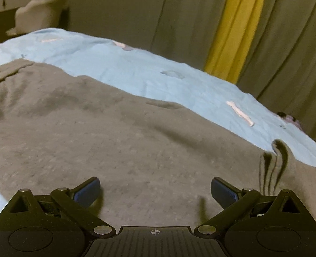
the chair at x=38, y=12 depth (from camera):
82.0 cm.
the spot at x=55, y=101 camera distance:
22.0 cm.
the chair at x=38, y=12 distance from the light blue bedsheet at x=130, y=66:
110.4 cm.
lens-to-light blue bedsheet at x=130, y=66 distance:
40.6 cm.
